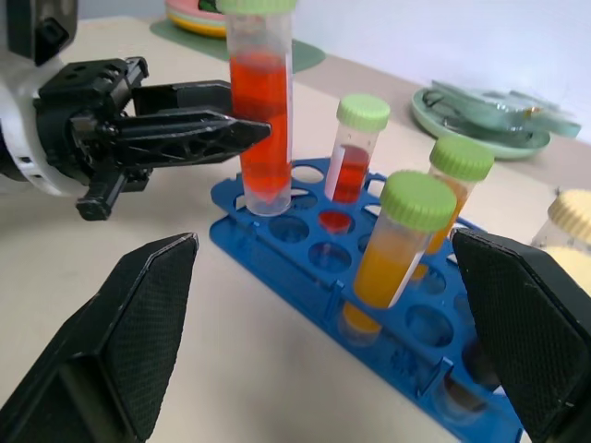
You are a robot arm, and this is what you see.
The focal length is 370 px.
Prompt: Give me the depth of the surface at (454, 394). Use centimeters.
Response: About 20.2 centimeters

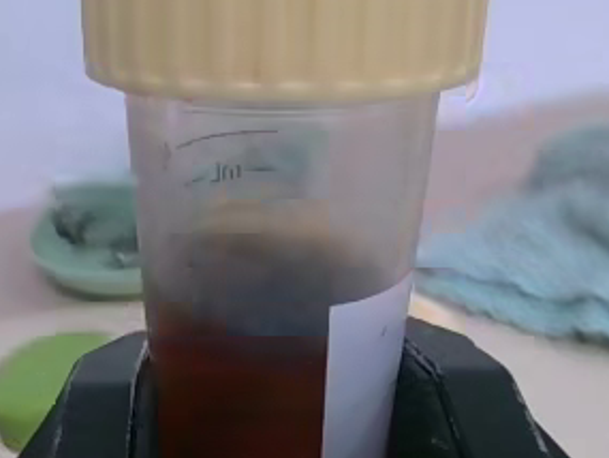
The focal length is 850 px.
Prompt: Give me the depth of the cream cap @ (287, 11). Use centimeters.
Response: About 6.2 centimeters

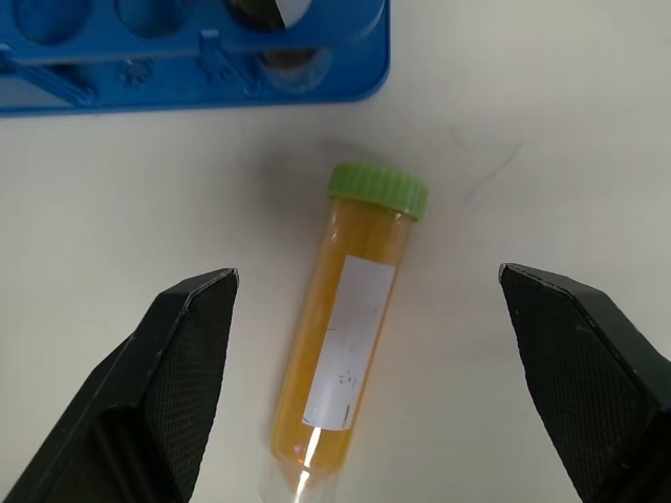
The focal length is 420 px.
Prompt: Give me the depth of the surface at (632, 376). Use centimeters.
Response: About 6.0 centimeters

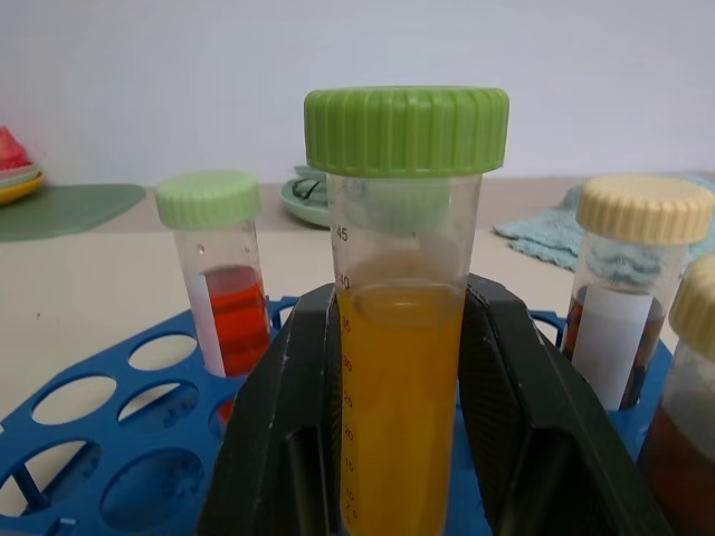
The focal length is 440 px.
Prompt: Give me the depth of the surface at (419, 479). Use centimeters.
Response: About 9.0 centimeters

